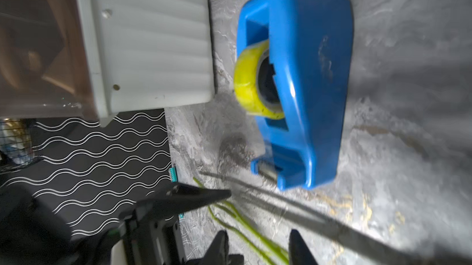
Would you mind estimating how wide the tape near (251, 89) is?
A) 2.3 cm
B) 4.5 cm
A) 2.3 cm
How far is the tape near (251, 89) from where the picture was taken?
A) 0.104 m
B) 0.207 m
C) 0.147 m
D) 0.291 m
A) 0.104 m
